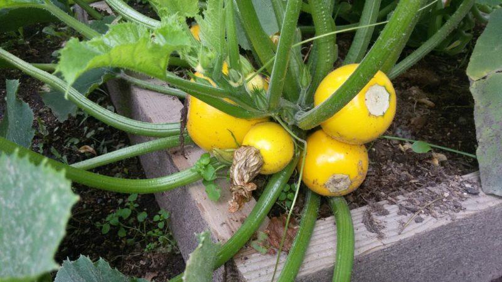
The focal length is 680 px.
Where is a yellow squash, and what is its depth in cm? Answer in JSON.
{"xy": [359, 108], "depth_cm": 85.2}
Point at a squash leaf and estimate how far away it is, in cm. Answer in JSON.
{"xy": [125, 49], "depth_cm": 62.8}
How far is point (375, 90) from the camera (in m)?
0.857
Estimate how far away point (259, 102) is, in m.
0.874
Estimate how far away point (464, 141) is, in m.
1.099
